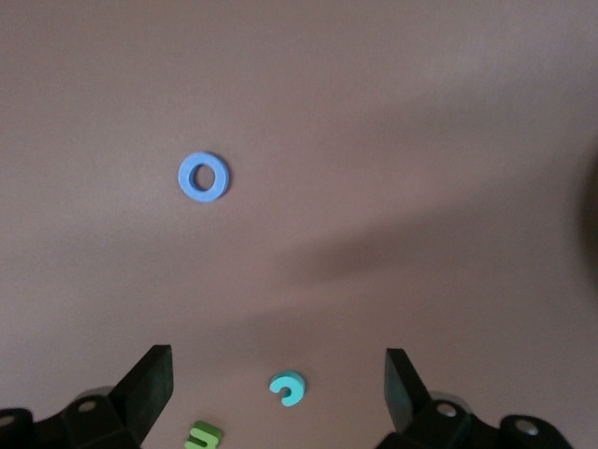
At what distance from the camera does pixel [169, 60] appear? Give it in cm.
about 23.2 centimetres
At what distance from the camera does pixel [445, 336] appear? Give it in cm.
about 25.8 centimetres
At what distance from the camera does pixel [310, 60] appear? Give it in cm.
about 22.5 centimetres
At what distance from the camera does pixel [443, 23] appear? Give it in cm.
about 21.4 centimetres
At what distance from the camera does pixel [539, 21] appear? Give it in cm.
about 21.0 centimetres
